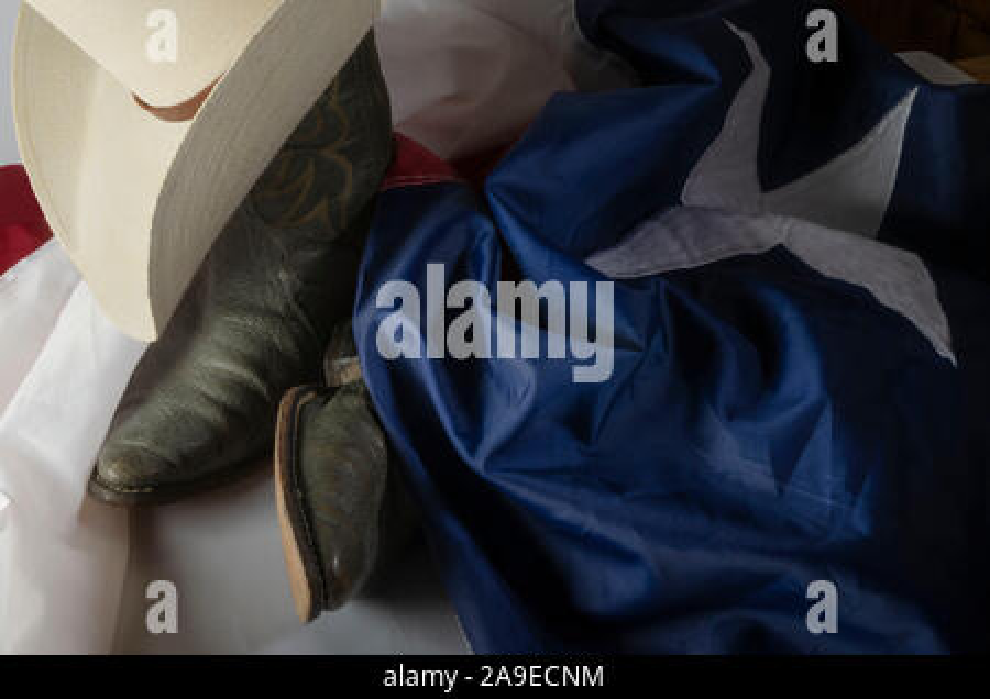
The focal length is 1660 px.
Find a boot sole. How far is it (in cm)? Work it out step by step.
Pixel: (295, 508)
Edges: (287, 394), (304, 623)
Size in pixels = √((304 - 287)² + (623 - 394)²) = 230 px
Actual size ≈ 15.0 cm
Depth = focal length × actual size / size in pixels = 1660 × 15.0 / 230 = 108.3 cm
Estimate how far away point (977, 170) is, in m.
1.358
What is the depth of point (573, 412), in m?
1.164
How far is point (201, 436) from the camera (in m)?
1.227
